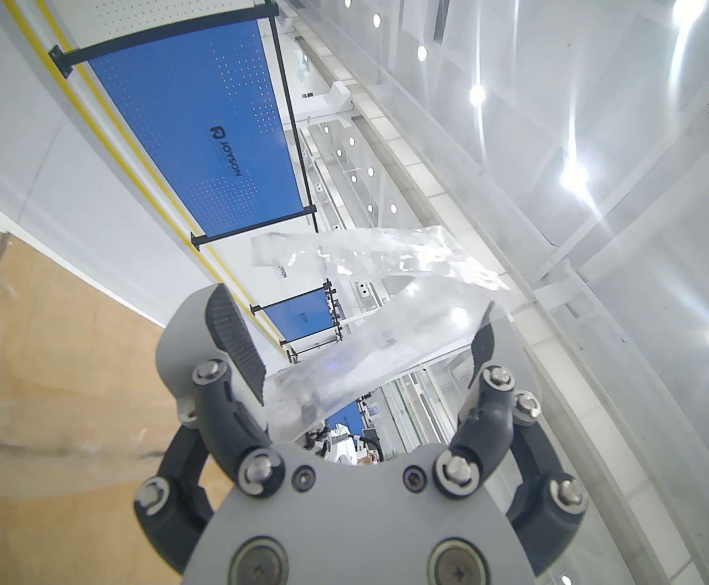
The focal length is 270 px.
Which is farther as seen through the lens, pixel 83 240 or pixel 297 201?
pixel 297 201

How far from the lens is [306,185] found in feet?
7.794

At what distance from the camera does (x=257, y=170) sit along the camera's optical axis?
2094 millimetres

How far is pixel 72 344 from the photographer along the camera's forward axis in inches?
6.25

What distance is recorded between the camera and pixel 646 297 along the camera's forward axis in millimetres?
4270

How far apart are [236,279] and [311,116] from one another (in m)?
7.840

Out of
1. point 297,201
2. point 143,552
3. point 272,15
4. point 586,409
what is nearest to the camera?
point 143,552

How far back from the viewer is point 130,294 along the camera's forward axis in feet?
4.471

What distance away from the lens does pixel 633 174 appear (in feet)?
12.468

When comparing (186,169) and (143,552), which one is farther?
(186,169)

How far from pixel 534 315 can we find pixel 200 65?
7836 mm

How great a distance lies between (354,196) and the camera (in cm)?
996.7

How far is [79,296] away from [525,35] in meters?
7.055

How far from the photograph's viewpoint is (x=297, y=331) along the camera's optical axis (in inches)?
183.25

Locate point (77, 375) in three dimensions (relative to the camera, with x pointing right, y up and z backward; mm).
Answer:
(-180, -52, -156)

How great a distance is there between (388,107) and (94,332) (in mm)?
10299

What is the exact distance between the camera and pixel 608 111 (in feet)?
12.405

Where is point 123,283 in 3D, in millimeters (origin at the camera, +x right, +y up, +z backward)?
(-1257, 49, -1337)

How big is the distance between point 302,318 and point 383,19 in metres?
8.808

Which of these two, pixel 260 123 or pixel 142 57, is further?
pixel 260 123

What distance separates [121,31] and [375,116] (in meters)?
8.587

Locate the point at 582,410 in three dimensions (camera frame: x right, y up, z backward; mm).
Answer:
(4851, -2602, -5529)

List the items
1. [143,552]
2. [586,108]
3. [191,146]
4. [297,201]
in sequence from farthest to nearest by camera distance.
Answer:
[586,108], [297,201], [191,146], [143,552]
